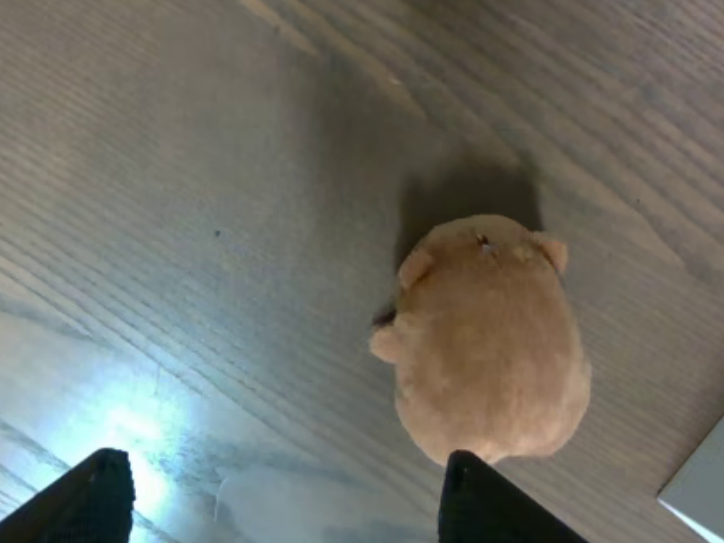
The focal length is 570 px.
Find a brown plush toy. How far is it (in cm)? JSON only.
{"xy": [481, 346], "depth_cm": 21.9}
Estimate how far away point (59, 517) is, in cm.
7.0
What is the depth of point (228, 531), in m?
0.303
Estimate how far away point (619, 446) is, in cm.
30.7
